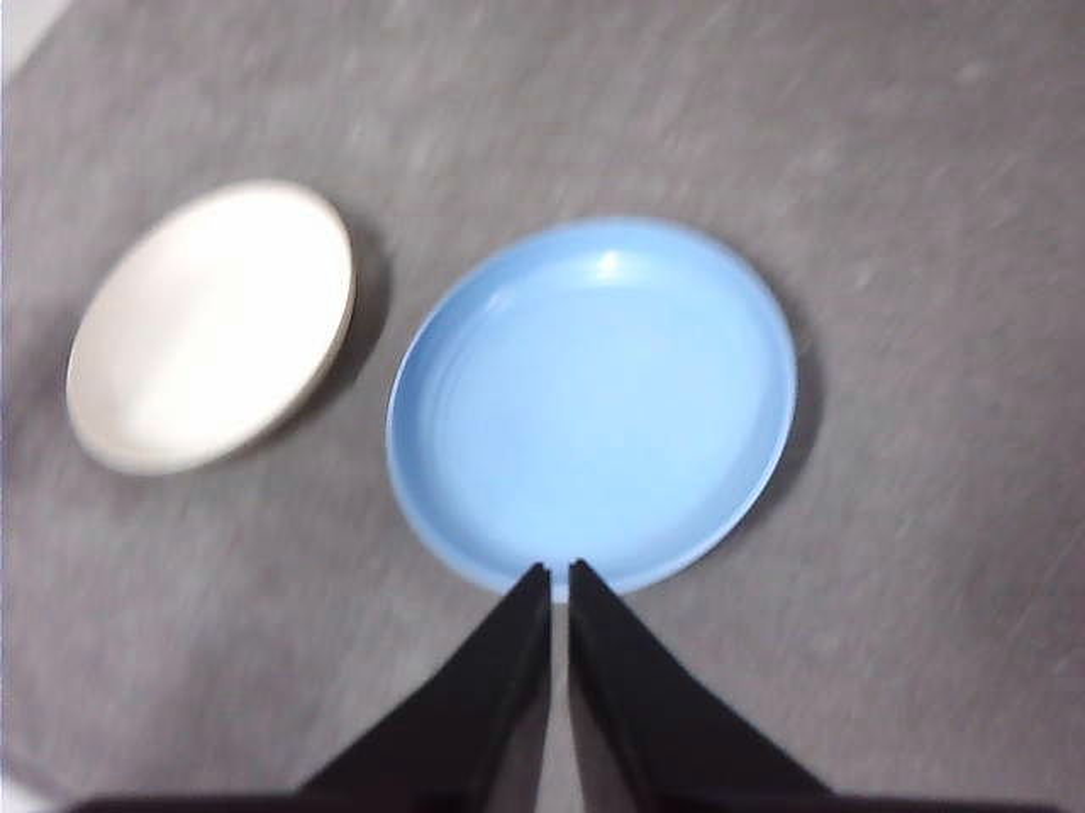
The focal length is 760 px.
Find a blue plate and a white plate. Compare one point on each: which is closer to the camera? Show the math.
Blue plate: pixel (592, 400), depth ≈ 38.3 cm
White plate: pixel (212, 320), depth ≈ 48.9 cm
Comparison: 38.3 < 48.9
Answer: blue plate
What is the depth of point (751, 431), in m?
0.346
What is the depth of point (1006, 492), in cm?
31.1
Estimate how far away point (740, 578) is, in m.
0.328
